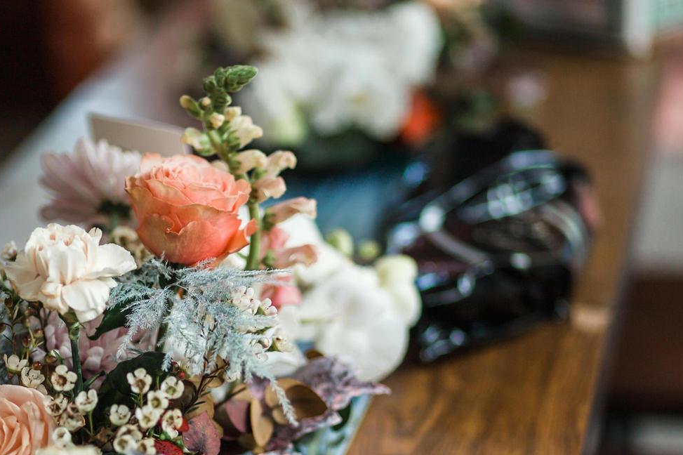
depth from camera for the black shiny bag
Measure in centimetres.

109.7 cm.

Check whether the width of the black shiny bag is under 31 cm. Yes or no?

Yes.

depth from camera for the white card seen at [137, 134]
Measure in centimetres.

93.3 cm.

